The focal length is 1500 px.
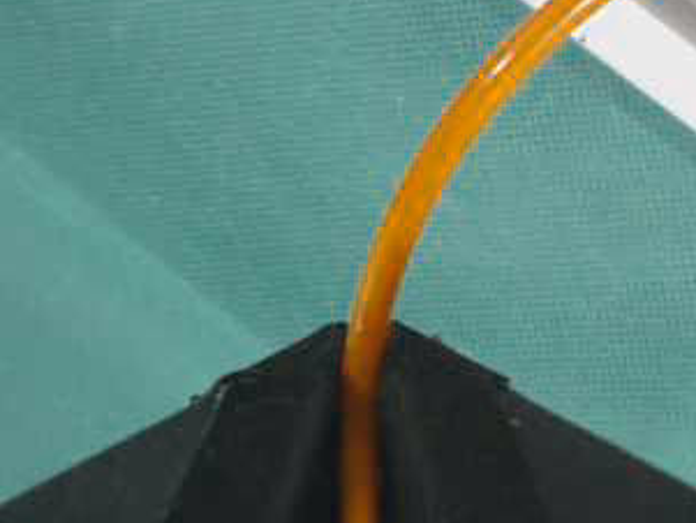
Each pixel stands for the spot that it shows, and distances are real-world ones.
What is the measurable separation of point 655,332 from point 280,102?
8.0 cm

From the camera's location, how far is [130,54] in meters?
0.271

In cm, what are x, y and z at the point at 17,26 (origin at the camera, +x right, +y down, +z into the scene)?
(-6.0, -4.2, 27.3)

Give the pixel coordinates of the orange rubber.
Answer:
[426, 160]

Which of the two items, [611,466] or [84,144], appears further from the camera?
[84,144]

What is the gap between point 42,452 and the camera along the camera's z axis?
1.022ft

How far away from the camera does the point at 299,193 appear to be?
277 millimetres

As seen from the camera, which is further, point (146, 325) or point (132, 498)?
point (146, 325)

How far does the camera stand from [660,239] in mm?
267

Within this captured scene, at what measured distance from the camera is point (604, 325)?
275 millimetres

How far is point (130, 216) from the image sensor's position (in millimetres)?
286

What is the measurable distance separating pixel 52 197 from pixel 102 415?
47 mm

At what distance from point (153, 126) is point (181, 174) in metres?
0.010

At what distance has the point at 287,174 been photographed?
27.6 centimetres

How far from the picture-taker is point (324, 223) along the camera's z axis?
0.278 metres

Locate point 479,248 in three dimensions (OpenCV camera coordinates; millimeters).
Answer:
(24, -2, 276)

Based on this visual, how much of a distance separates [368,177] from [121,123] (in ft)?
0.153
